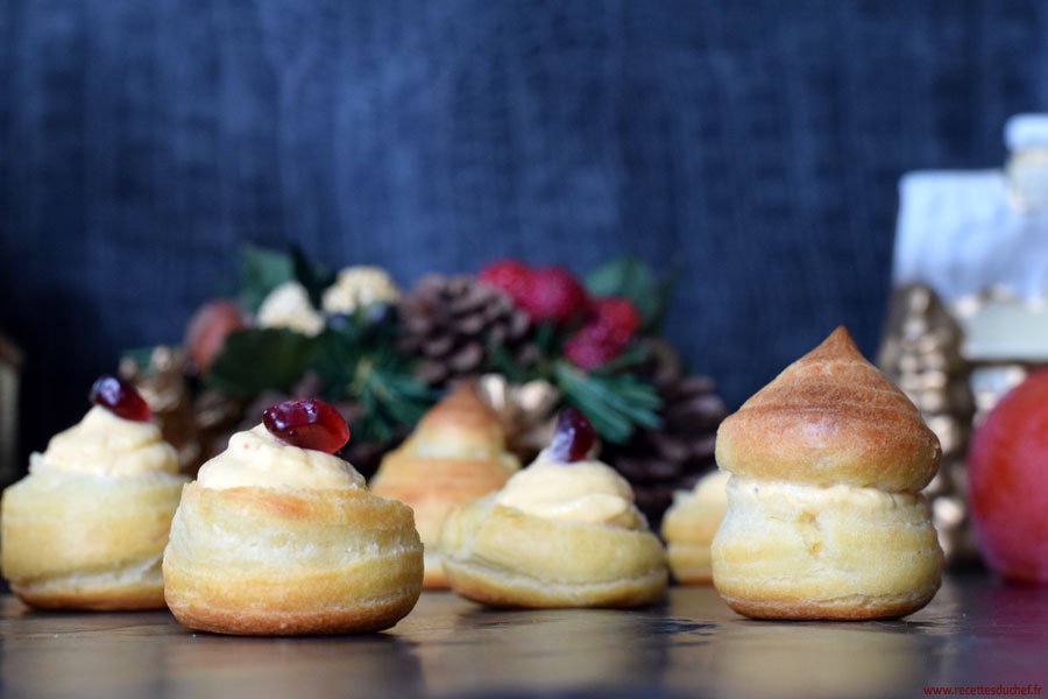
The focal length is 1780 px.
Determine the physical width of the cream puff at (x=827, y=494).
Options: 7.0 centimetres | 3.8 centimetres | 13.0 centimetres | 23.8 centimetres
3.8 centimetres
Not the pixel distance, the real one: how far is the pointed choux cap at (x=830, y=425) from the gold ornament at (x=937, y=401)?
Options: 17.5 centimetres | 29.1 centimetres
17.5 centimetres
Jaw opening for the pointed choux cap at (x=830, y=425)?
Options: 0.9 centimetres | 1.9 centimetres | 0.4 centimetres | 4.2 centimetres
4.2 centimetres
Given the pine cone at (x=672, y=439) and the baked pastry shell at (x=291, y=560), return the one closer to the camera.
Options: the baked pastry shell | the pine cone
the baked pastry shell
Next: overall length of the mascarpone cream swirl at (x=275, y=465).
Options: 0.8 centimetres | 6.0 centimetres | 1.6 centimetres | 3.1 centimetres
3.1 centimetres
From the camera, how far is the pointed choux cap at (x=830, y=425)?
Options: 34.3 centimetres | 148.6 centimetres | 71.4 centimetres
34.3 centimetres
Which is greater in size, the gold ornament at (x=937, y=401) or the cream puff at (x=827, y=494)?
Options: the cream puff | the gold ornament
the gold ornament
